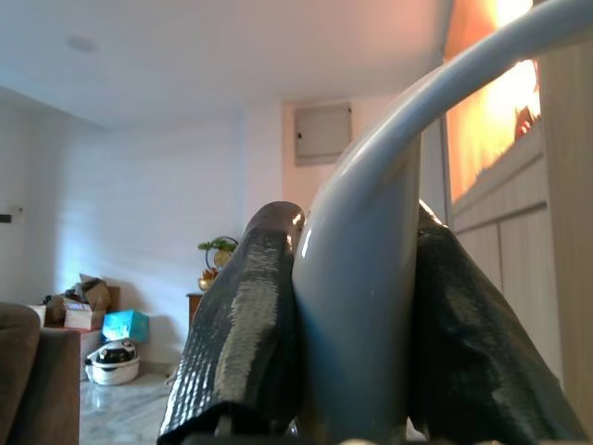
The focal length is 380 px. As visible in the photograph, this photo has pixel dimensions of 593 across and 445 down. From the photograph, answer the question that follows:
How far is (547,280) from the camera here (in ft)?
2.501

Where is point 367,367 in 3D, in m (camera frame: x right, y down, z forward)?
(0.012, 0.024, 0.060)

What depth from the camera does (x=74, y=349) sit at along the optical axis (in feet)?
3.192

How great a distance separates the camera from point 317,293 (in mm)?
60

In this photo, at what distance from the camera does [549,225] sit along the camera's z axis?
0.752 m

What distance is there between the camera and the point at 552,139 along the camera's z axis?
775 mm

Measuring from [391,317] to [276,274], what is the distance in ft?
0.065

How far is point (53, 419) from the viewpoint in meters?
0.886

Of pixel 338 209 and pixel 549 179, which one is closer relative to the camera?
pixel 338 209

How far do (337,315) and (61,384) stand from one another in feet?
3.613

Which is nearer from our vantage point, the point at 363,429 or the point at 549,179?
the point at 363,429

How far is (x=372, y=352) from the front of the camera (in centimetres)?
6.0

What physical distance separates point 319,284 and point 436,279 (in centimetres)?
1.9

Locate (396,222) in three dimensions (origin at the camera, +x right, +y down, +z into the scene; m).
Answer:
(0.015, 0.000, 0.057)

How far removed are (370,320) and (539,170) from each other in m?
0.904

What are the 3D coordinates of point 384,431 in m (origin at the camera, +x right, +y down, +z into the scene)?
(0.015, 0.036, 0.063)

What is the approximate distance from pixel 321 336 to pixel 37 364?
1.084 metres

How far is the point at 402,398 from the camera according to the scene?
0.062 m

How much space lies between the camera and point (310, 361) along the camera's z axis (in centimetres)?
6.1

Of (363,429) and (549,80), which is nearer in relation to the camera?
(363,429)
